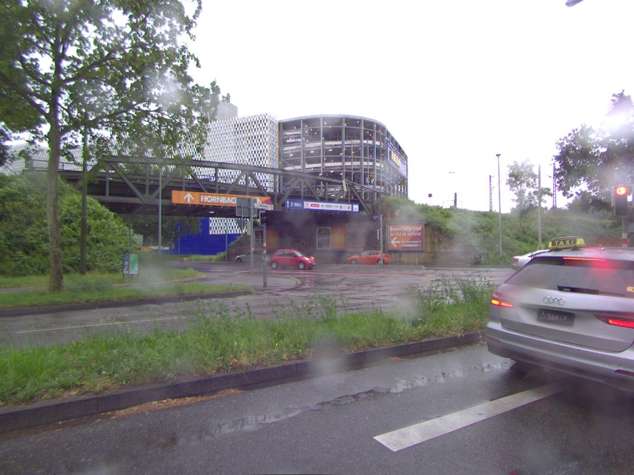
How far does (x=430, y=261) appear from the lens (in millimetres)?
40220

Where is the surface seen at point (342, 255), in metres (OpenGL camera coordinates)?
(2.74, -1.99, -43.64)

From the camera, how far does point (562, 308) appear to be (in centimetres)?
399

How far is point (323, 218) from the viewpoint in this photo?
46058 millimetres

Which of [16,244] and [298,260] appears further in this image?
[298,260]

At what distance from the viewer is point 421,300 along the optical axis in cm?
673

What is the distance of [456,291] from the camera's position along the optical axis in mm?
8869

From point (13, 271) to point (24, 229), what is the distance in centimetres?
326

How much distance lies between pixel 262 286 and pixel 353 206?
1043 inches

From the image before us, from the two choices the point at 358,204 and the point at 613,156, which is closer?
the point at 358,204

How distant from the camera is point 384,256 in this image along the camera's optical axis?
36472 mm

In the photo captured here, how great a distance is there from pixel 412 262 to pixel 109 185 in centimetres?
2523

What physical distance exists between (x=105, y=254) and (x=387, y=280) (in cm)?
1545

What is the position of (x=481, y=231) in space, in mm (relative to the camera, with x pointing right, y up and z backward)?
(17129, 614, -41779)

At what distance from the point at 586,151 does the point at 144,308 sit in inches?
2516

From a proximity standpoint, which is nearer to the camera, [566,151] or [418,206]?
[418,206]

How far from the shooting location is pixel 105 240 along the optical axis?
22.7 metres

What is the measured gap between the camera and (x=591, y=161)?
178 feet

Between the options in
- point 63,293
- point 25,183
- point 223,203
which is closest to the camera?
point 63,293

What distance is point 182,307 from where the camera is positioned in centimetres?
1211

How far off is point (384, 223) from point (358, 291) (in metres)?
29.1

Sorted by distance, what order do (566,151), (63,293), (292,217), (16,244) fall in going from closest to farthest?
(63,293) < (16,244) < (292,217) < (566,151)

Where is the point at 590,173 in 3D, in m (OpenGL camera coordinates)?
(35.37, 7.91, -52.65)
